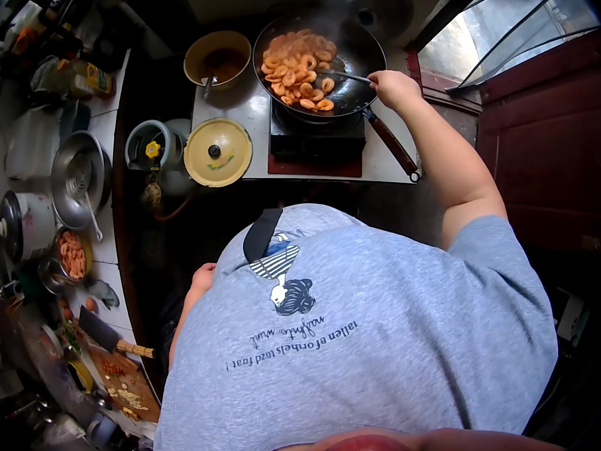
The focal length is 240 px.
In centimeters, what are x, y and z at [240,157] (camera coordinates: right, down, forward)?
(-19.3, -22.0, 73.6)

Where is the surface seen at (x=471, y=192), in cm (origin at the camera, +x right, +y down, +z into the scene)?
(25.2, -4.5, 28.1)

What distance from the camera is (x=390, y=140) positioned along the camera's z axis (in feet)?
1.695

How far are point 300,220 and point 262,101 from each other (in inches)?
22.15

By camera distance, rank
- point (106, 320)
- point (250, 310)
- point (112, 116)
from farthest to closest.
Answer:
point (106, 320) → point (112, 116) → point (250, 310)

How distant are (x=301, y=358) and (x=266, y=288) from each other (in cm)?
8.9

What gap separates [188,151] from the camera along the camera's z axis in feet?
2.366

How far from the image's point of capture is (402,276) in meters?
0.185

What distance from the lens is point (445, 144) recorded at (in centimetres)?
30.3

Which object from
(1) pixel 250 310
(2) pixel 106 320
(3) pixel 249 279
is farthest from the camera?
(2) pixel 106 320

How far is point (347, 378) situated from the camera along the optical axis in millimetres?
145

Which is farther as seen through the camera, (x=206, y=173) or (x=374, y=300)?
(x=206, y=173)

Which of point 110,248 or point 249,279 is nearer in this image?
point 249,279

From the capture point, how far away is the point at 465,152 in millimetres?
287

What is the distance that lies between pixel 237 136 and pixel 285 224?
20.12 inches

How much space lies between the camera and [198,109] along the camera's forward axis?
27.71 inches

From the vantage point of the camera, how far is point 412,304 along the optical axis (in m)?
0.167

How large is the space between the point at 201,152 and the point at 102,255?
0.496 m

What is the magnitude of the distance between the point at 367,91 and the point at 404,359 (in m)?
0.626

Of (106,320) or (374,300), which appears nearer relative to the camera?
(374,300)

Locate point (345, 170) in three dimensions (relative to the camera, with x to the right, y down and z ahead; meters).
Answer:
(0.147, -0.176, 0.752)

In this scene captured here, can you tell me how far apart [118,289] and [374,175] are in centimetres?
96.0

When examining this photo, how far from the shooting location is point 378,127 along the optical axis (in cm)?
51.7
